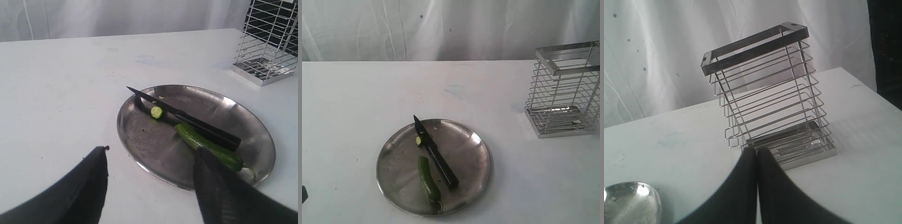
Looking through the camera, the knife seen at <195, 123> is about 14.6 inches away.
The distance between the camera and the small slice seen at <156, 112> comes out to 15.5 inches.
When the vegetable seen at <189, 134> and the white table seen at <60, 93> are compared by camera distance, the farther is the white table.
Of the plate seen at <251, 125> and the spot at pixel <45, 203>, the shallower in depth is the spot at pixel <45, 203>.
Between the spot at pixel <54, 122> and the spot at pixel <221, 153>, the greater distance from the camera belongs to the spot at pixel <54, 122>.
For the spot at pixel <159, 107> versus the spot at pixel <37, 29>, closer to the camera is the spot at pixel <159, 107>.
